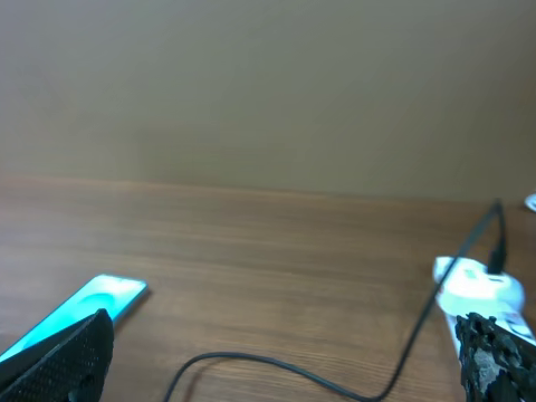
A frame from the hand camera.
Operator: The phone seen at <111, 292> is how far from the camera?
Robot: about 38.2 centimetres
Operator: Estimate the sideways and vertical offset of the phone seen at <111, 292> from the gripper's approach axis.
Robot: 18.9 centimetres to the left / 17.6 centimetres down
